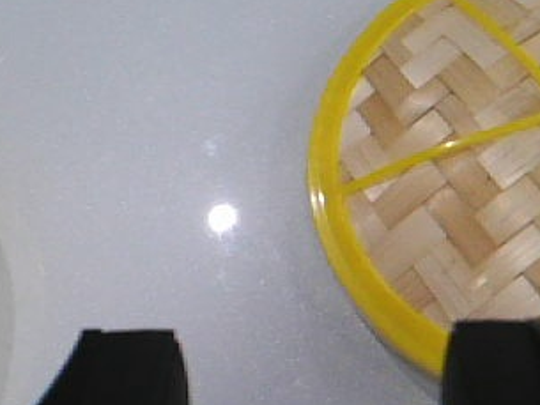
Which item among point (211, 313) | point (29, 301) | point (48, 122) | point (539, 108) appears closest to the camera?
point (539, 108)

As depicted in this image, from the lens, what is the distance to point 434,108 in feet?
1.188

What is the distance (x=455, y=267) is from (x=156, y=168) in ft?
0.525

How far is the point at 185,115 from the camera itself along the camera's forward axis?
43.3 centimetres

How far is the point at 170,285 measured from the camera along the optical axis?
39.1 centimetres

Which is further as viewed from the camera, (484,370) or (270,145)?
(270,145)

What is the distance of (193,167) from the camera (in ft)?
1.370

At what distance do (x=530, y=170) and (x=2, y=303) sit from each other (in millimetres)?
241

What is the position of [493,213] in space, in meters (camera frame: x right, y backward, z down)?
(0.085, -0.332, 0.004)

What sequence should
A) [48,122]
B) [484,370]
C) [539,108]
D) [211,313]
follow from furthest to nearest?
[48,122] → [211,313] → [539,108] → [484,370]

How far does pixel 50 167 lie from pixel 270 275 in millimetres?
132

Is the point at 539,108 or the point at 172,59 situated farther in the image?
the point at 172,59

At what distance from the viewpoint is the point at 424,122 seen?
0.361 meters

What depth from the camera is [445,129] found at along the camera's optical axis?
0.354 m

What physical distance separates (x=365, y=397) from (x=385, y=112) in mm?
119

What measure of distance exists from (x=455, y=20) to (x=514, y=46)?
35 millimetres

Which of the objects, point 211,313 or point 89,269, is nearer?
point 211,313

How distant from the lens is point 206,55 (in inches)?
17.67

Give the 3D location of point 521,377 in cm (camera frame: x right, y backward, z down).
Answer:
(2.8, -9.9, 2.0)

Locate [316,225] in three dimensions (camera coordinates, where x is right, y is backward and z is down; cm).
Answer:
(1.9, -36.9, 1.0)

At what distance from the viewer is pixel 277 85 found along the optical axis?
0.429m

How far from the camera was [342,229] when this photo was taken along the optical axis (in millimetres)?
360

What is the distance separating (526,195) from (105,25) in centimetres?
25.5
